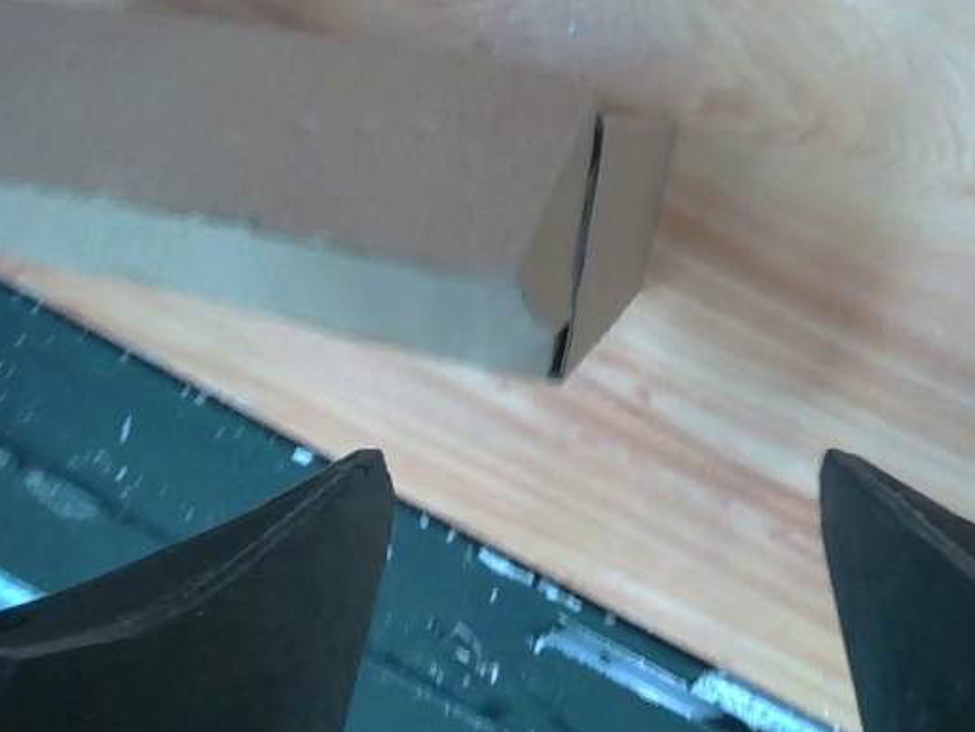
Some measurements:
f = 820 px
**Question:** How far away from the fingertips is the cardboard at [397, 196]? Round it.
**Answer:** Around 2 in, I'd say.

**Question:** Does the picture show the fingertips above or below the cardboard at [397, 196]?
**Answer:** In the picture, the fingertips are below the cardboard at [397, 196].

